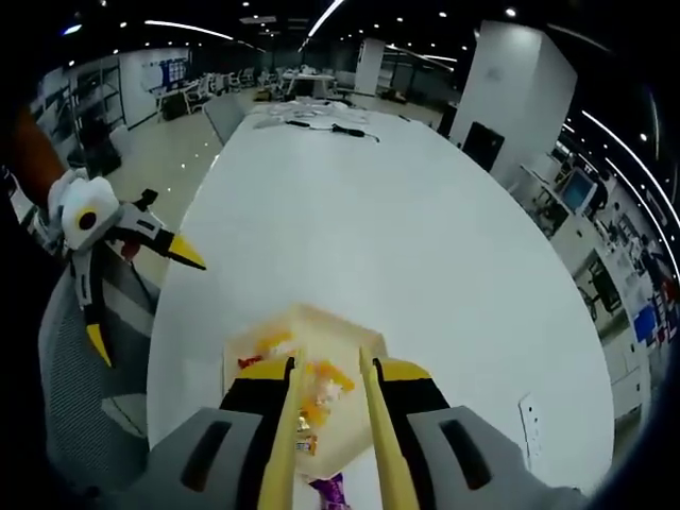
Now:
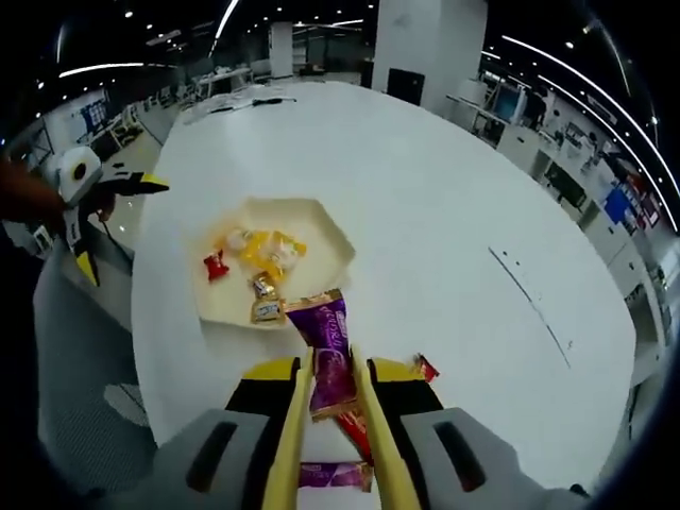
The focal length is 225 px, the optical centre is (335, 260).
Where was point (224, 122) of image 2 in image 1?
[296, 141]
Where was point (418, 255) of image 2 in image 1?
hidden
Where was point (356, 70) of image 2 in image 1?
[436, 109]
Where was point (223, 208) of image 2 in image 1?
[270, 288]
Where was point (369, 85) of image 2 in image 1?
[447, 133]
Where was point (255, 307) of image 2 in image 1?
hidden
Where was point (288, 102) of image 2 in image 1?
[369, 139]
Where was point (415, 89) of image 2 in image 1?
[492, 151]
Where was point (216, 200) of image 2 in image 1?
[264, 269]
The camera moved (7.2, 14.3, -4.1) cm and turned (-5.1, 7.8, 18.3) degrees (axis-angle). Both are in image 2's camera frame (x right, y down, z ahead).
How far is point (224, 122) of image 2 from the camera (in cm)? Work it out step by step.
In image 1: (296, 141)
Lens distortion: too large to triangulate
Estimated depth ≈ 67.0 cm
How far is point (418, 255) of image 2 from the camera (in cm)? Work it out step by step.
In image 1: hidden, so can't triangulate
Estimated depth ≈ 31.6 cm
